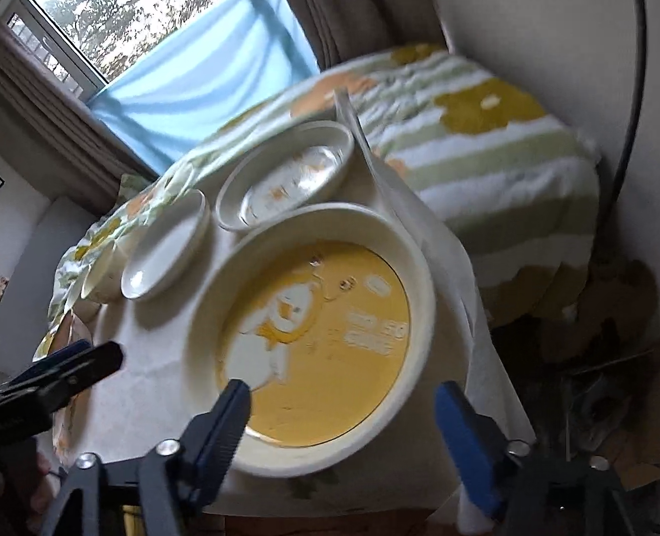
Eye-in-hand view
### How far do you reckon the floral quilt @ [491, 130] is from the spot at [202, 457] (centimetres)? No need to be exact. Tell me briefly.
The distance is about 67 cm.

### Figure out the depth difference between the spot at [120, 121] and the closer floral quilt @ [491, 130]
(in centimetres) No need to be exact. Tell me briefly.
Roughly 75 cm.

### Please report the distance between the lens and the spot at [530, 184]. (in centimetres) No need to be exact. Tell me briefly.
Around 44 cm.

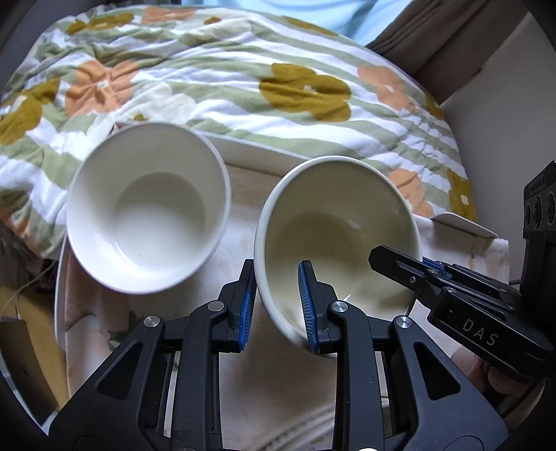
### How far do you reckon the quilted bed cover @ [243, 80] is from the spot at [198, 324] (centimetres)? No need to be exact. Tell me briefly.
The distance is about 54 cm.

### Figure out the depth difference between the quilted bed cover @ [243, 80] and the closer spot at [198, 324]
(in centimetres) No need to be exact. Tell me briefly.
Roughly 39 cm.

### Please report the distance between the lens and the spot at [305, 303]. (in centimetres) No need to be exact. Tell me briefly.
Around 9 cm.

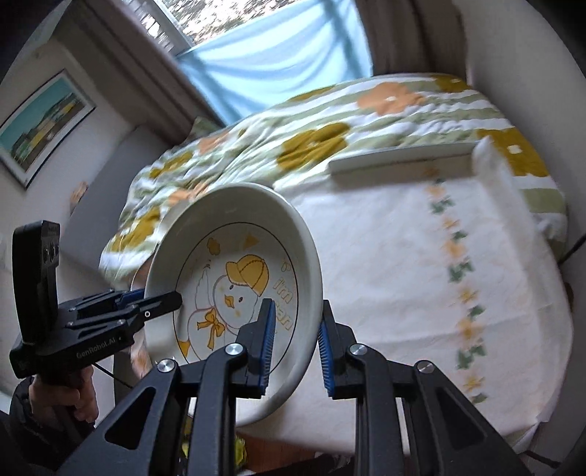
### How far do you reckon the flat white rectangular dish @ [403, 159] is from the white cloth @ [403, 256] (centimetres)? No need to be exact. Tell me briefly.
The distance is about 16 cm.

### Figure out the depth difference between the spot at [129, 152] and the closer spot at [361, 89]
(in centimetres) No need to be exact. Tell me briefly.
Roughly 30 cm.

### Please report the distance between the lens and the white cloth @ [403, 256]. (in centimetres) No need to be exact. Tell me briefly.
Around 24 cm.

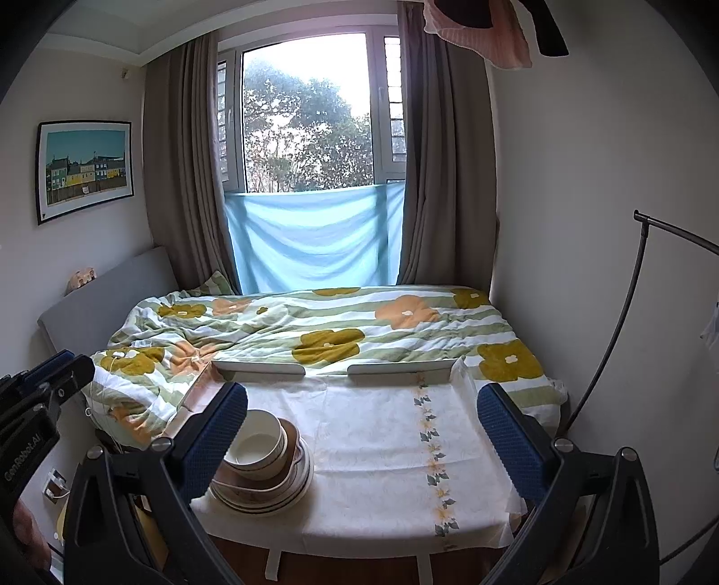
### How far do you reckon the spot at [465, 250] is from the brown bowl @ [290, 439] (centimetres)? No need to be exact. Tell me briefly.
The distance is about 147 cm.

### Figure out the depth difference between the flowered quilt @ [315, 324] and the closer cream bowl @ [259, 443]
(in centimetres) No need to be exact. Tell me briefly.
Roughly 86 cm.

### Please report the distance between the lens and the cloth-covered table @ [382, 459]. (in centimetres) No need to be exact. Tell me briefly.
Around 43 cm.

